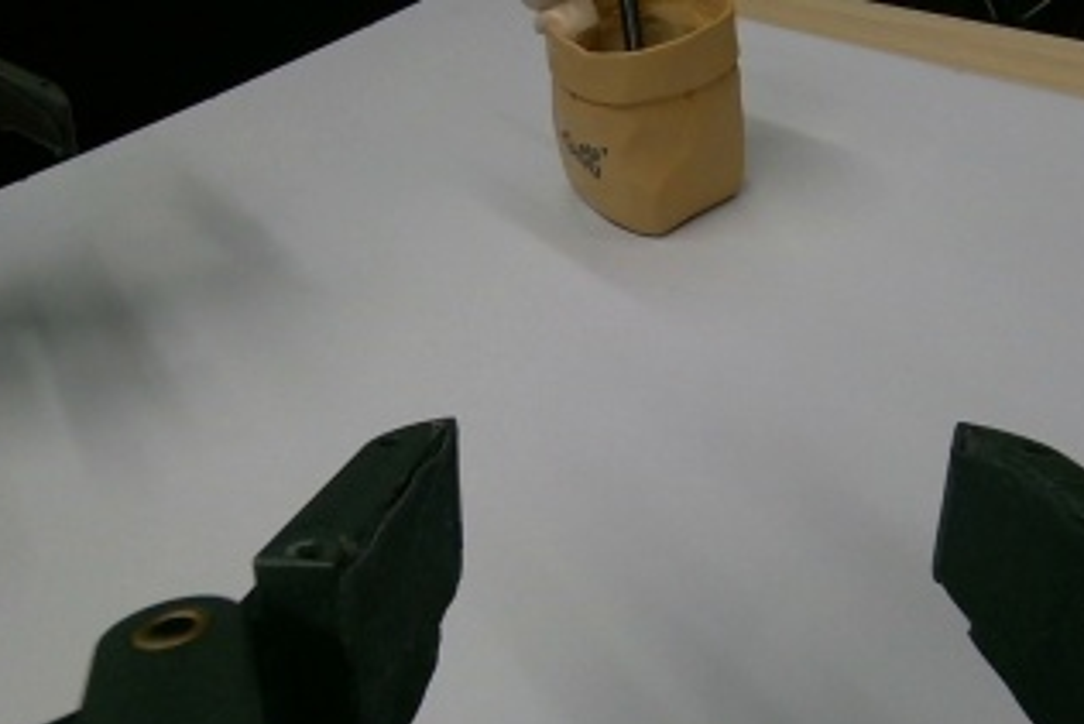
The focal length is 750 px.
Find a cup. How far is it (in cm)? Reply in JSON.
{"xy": [643, 118], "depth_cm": 27.3}
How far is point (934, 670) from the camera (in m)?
0.17
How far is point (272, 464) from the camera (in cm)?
26.3
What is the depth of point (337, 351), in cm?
29.9
